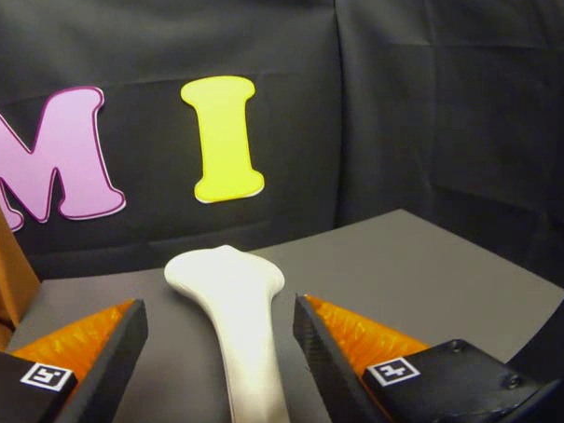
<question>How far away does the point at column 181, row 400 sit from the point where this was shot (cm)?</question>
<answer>Roughly 18.7 centimetres from the viewpoint.</answer>
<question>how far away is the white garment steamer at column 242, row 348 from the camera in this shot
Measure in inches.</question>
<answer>It's about 7.1 inches away.</answer>
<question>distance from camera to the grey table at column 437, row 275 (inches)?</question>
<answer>Maybe 12.6 inches.</answer>
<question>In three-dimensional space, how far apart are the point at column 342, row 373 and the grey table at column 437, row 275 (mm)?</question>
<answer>286 millimetres</answer>
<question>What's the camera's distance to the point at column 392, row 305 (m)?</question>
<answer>It's roughly 0.285 metres from the lens.</answer>
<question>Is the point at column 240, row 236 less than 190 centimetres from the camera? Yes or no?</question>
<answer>yes</answer>
